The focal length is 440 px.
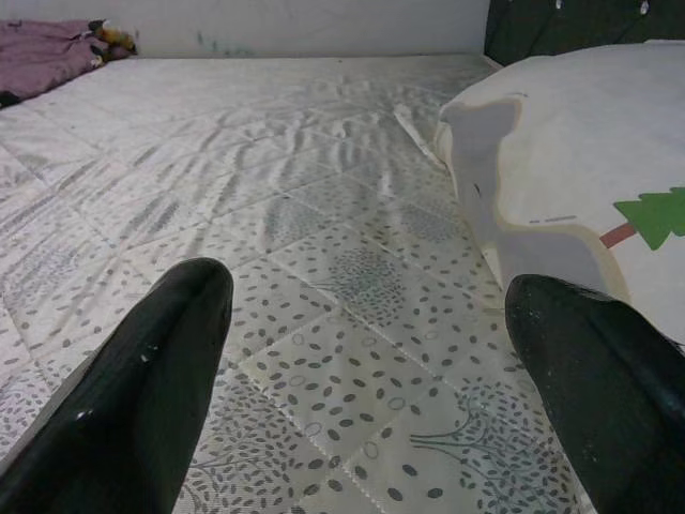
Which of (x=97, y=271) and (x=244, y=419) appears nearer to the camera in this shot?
(x=244, y=419)

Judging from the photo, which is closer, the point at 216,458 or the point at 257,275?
the point at 216,458

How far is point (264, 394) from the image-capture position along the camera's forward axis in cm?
29.3

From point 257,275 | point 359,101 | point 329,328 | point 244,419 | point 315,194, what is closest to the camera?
point 244,419

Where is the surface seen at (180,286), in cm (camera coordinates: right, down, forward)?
(-3.1, 0.6, 8.2)

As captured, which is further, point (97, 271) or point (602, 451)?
point (97, 271)

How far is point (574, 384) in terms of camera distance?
76 mm

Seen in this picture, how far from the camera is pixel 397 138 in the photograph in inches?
28.40

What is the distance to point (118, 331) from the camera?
71mm

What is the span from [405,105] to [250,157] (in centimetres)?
38.1

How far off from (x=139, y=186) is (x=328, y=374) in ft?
1.326

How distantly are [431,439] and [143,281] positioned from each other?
0.284 m

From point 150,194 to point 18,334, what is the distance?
0.248 m

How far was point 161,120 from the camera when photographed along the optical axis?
2.631ft

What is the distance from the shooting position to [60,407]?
0.058m

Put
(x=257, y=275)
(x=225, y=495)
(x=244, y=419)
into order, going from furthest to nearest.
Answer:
(x=257, y=275) → (x=244, y=419) → (x=225, y=495)

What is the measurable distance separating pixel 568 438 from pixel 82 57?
1479 millimetres

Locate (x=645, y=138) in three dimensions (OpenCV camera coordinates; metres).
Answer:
(0.188, -0.073, 0.270)

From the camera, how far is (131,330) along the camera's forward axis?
6.9 centimetres

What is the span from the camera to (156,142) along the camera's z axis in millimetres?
704

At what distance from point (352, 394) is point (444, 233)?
0.772 ft

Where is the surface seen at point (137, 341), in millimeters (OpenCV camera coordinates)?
(-32, 13, 66)

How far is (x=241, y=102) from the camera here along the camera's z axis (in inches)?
35.59
